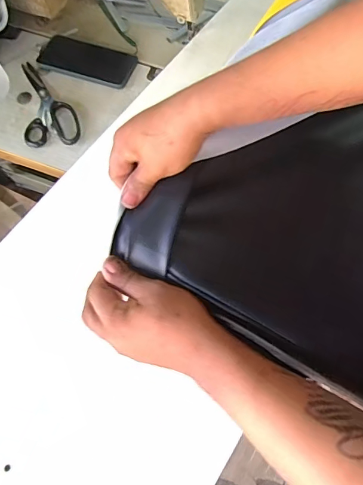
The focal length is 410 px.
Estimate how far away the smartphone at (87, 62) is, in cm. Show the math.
Edge pixels: (41, 48), (132, 74)
True span parallel to the image plane ≈ 16.3 cm
Span in the image = √((132 - 41)² + (74 - 48)²) = 95 px
Depth = focal length × true span / span in the image = 410 × 16.3 / 95 = 70.3 cm
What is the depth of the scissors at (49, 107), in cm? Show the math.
Edge pixels: (30, 63), (30, 147)
True span parallel to the image plane ≈ 13.8 cm
Span in the image = 147 - 63 = 84 px
Depth = focal length × true span / span in the image = 410 × 13.8 / 84 = 67.4 cm
